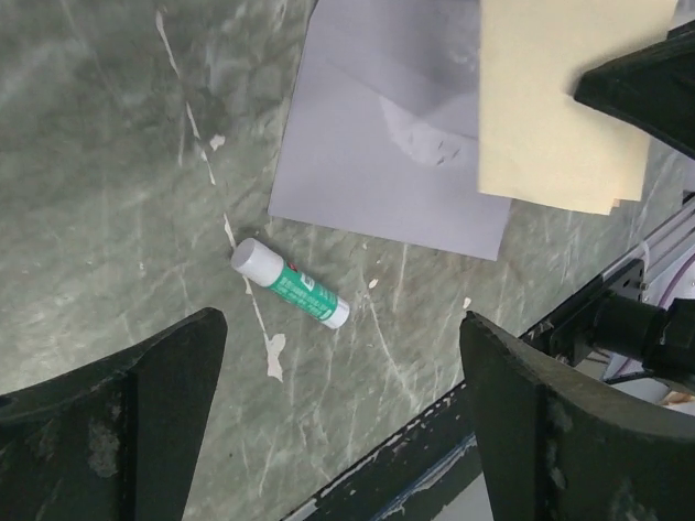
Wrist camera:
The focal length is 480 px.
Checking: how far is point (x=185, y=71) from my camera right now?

Roughly 231 millimetres from the viewpoint.

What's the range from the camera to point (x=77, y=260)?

Somewhere near 223 millimetres.

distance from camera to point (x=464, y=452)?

Around 438 millimetres.

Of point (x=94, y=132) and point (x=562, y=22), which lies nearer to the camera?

point (x=562, y=22)

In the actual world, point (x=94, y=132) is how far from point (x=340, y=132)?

Close to 133 millimetres.

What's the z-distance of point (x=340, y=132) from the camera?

Around 288 millimetres.

